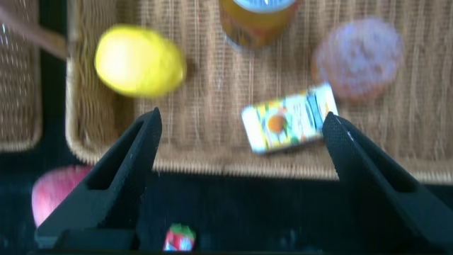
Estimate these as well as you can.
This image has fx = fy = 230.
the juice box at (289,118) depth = 7.9 in
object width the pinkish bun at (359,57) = 2.5 in
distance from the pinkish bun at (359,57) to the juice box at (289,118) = 2.9 in
